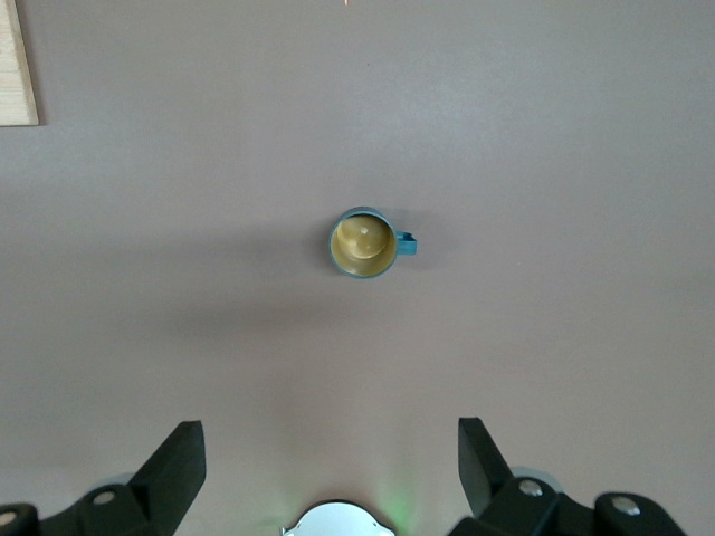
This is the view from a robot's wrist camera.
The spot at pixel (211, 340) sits 64 cm from the camera.
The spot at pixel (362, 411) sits 66 cm from the camera.
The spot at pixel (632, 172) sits 57 cm from the camera.
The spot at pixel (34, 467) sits 70 cm from the camera.
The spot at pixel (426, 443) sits 67 cm from the camera.
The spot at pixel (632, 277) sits 61 cm from the camera.
